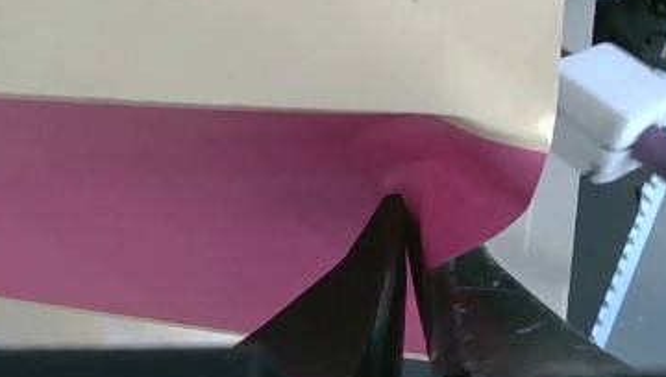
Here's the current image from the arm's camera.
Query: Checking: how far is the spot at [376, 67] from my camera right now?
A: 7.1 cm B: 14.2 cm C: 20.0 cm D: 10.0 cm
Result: D
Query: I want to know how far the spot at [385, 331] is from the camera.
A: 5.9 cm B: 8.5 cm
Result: B
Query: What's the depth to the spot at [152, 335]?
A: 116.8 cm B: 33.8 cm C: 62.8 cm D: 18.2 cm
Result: B
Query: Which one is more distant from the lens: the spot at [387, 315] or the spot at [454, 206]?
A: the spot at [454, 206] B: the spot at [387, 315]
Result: A
